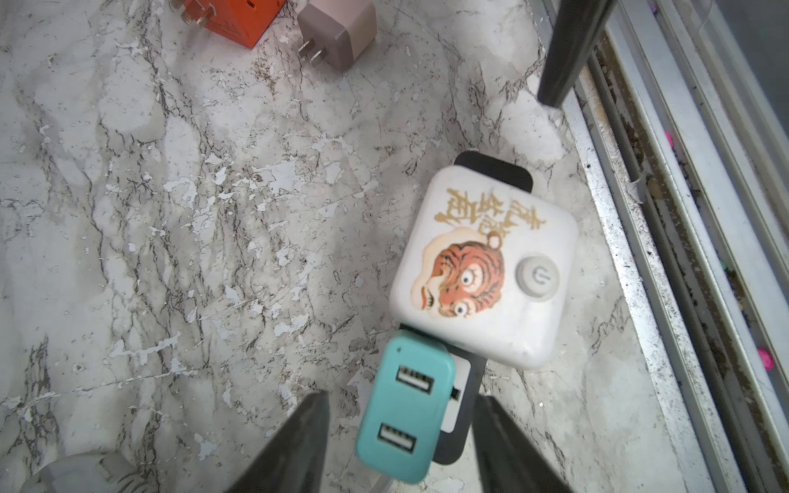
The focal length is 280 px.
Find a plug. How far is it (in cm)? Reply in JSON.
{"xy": [338, 26], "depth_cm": 19.7}
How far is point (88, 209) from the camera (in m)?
0.198
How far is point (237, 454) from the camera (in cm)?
16.3
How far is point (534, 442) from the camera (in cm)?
16.3
